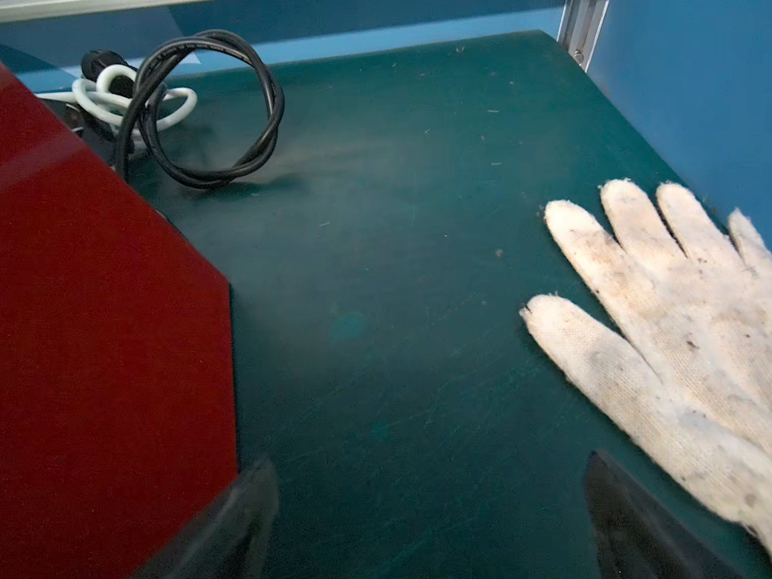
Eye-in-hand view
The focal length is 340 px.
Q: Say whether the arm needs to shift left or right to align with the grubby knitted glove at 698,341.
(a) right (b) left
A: (a)
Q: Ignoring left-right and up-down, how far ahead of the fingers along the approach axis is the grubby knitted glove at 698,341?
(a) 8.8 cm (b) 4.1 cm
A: (a)
